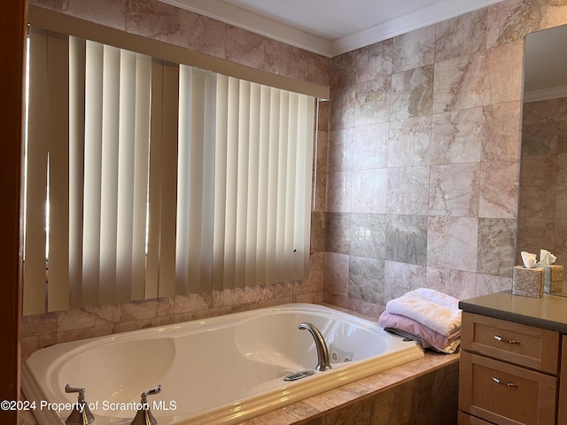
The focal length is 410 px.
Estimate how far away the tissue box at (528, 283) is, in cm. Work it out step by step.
Edges: (512, 281), (544, 281)
Physical size ≈ 15.0 cm
Size in pixels = 544 - 512 = 32 px
Distance = focal length * physical size / size in pixels = 410 * 15.0 / 32 = 192.2 cm
